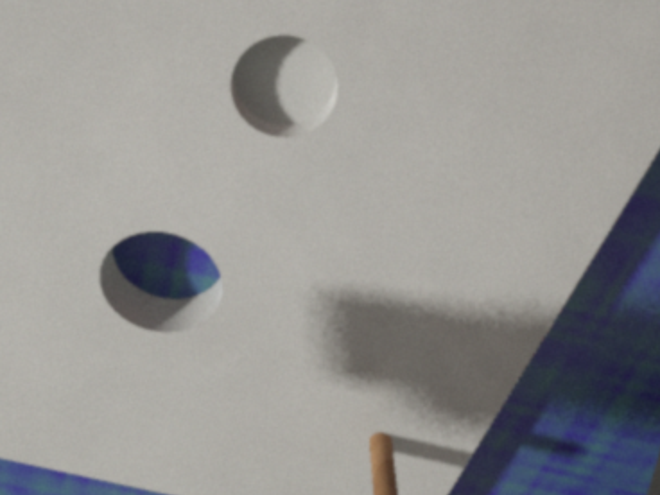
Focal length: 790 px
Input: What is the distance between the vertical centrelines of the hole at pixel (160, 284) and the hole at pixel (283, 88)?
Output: roughly 4.4 cm
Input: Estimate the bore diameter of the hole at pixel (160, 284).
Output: roughly 2.3 cm
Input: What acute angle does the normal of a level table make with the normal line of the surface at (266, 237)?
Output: roughly 0°
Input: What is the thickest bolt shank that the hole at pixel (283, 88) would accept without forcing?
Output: roughly 1.7 cm
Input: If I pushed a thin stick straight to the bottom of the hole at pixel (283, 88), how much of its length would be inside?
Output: roughly 0.5 cm
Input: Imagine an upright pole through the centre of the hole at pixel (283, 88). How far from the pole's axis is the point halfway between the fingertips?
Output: roughly 3.0 cm
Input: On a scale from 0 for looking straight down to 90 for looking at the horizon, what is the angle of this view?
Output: roughly 32°
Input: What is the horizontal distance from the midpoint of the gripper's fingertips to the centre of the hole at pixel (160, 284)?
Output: roughly 1.7 cm
